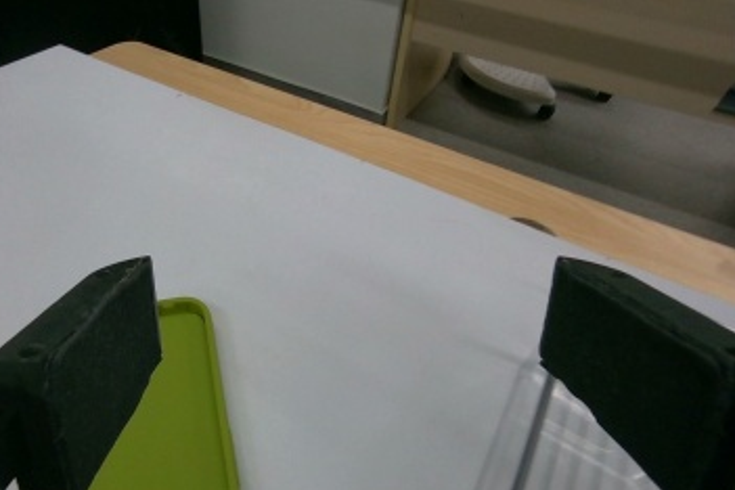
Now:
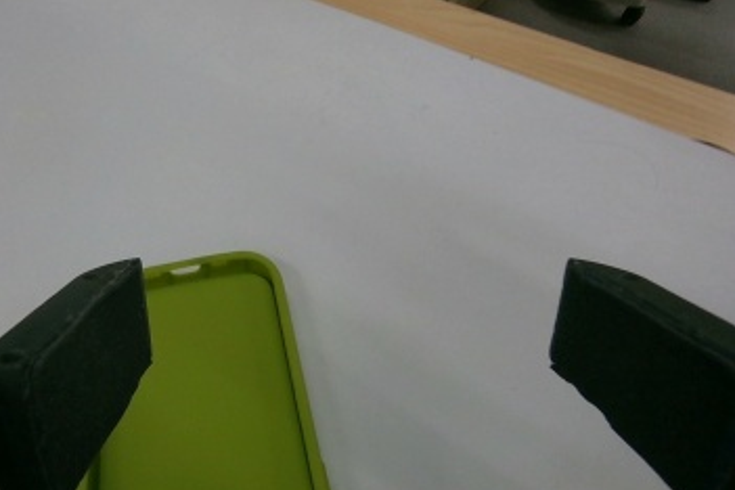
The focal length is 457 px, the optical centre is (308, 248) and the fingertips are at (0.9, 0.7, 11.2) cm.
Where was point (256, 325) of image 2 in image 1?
[191, 347]
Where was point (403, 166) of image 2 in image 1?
[305, 237]
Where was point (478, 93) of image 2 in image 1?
[364, 186]
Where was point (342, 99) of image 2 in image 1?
[266, 191]
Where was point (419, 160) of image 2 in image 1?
[317, 233]
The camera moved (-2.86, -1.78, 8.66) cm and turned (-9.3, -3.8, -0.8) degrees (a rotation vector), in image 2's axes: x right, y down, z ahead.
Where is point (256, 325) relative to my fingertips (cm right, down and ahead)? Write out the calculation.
In image 1: (191, 347)
Lens distortion: small
With the camera's turn undone = (191, 347) rotated by (9.3, 3.8, 0.8) degrees = (224, 269)
Parallax in y = 269 - 325 = -56 px
Pixels from centre = 269 - 248 = 21 px
Depth = (focal length × move down - pixels from centre × move ahead) / parallax = (457 × (-1.78) - 21 × 8.66) / (-56) = (-813.46 - 181.86) / (-56) = -995.32 / (-56) = 17.8 cm
Right of the camera = (x - centre x) × depth / focal length = (256 - 308) × 17.8 / 457 = -2.0 cm
Down from the camera = (y - centre y) × depth / focal length = (325 - 248) × 17.8 / 457 = 3.0 cm
From the fingertips = (right, down, depth) - fingertips = (-2.0, 3.0, 17.8) - (0.9, 0.7, 11.2) = (-2.9, 2.3, 6.6) cm
Would the fingertips close on that exact spot? no
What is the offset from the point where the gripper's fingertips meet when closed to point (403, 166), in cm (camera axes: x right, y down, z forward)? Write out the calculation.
In image 1: (305, 237)
Lens distortion: small
With the camera's turn undone = (305, 237) rotated by (9.3, 3.8, 0.8) degrees = (336, 162)
Parallax in x = 336 - 403 = -67 px
Pixels from centre = 336 - 308 = 28 px
Depth = (focal length × move right - pixels from centre × move ahead) / parallax = (457 × (-2.86) - 28 × 8.66) / (-67) = (-1307.02 - 242.48) / (-67) = -1549.5 / (-67) = 23.1 cm
Right of the camera = (x - centre x) × depth / focal length = (403 - 308) × 23.1 / 457 = 4.8 cm
Down from the camera = (y - centre y) × depth / focal length = (166 - 248) × 23.1 / 457 = -4.1 cm
From the fingertips = (right, down, depth) - fingertips = (4.8, -4.1, 23.1) - (0.9, 0.7, 11.2) = (3.9, -4.8, 11.9) cm
Would the fingertips close on that exact spot? no
